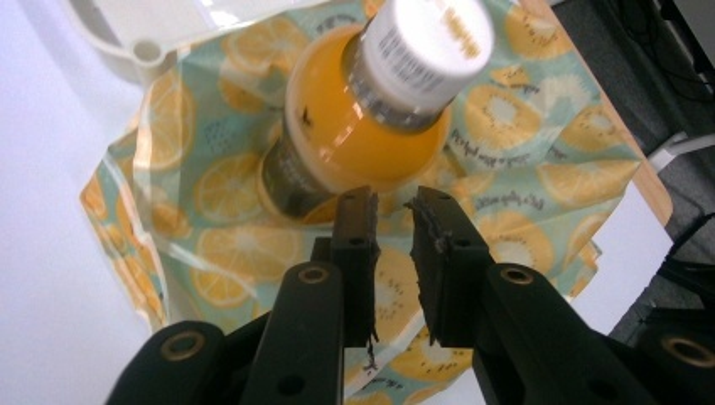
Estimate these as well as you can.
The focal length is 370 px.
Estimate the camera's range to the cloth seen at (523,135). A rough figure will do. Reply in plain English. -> 22 centimetres.
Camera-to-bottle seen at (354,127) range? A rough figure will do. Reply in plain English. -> Its depth is about 11 centimetres.
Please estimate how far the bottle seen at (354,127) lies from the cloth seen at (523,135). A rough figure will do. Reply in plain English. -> 15 centimetres or so.
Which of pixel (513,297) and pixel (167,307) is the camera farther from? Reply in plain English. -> My answer is pixel (167,307).
